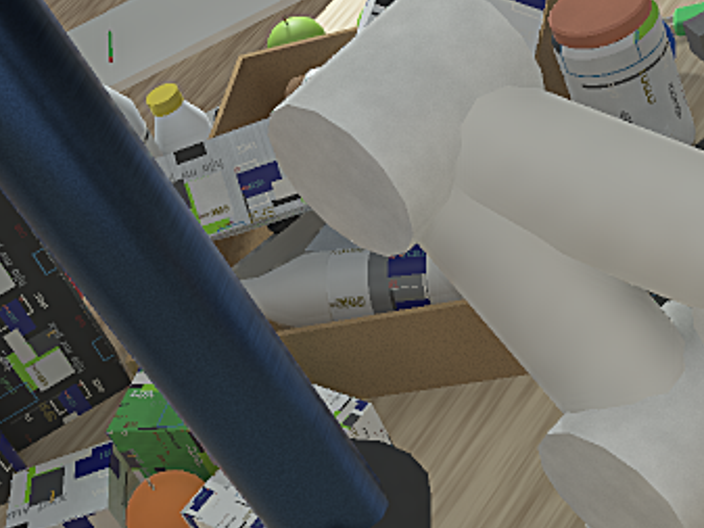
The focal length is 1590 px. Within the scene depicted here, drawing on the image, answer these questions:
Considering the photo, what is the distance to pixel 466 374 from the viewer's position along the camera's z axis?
1135mm

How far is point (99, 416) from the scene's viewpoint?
1275 millimetres

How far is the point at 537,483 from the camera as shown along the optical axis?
1.044m

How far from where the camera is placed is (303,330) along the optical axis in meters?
1.133

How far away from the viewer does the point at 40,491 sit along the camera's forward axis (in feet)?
3.888

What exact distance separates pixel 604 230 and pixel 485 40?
11.8cm

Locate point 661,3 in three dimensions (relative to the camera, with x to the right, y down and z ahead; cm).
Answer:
(27.2, -23.0, 141.4)

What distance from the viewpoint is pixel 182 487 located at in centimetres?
108.7

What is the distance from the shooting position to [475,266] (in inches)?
33.58

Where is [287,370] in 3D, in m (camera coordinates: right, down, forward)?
(-0.031, 0.051, 0.754)

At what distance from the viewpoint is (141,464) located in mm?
1154
